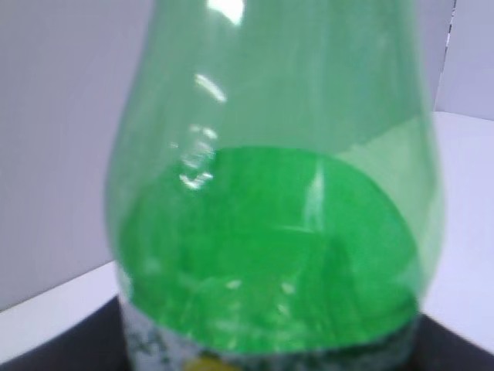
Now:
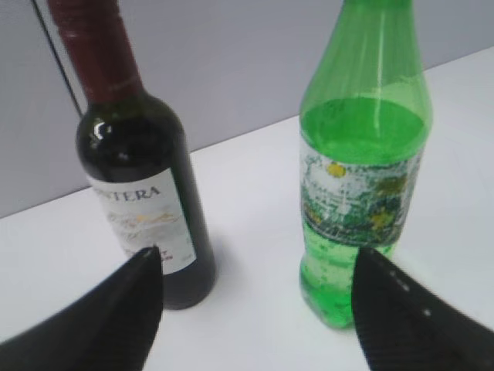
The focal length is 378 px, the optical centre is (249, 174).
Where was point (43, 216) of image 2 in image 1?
out of view
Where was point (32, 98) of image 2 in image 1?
out of view
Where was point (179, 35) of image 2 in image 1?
out of view
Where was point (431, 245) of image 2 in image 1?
out of view
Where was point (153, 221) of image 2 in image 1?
out of view
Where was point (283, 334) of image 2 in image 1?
out of view
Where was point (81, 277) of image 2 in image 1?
out of view
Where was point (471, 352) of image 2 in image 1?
on the gripper
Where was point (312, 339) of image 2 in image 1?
out of view
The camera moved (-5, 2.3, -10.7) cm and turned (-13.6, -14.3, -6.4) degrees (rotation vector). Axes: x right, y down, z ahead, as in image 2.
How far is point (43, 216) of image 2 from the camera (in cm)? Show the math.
In image 1: out of view, so can't triangulate
Estimated depth: about 33.2 cm
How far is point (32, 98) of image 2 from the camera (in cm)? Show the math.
In image 1: out of view, so can't triangulate
Estimated depth: about 33.1 cm
